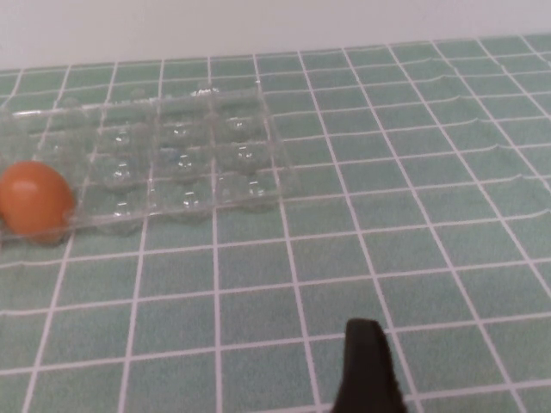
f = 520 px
(1) So is point (359, 255) further from the camera than 20 centimetres, would you say? (yes/no)
Solution: yes
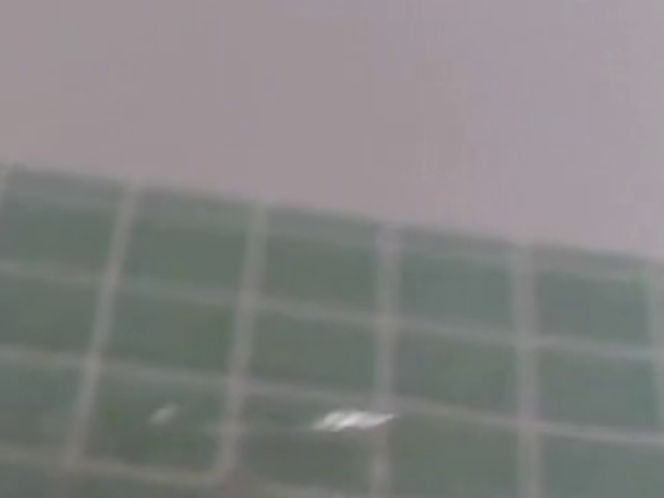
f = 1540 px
(2) So is point (195, 437) further from the camera than 100 centimetres, would you say? (yes/no)
Solution: no
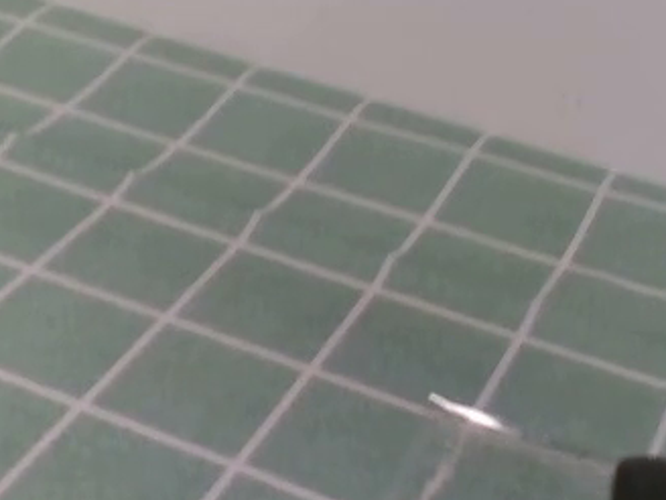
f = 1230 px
(3) So is point (360, 419) further from the camera than 21 centimetres, would you say? (yes/no)
Solution: yes
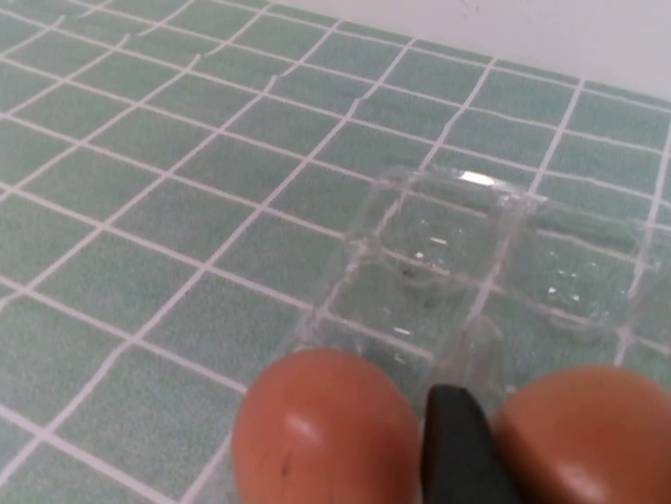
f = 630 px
(4) So is the egg at (587, 441) further from the camera than 20 centimetres, would you say? (yes/no)
Solution: no
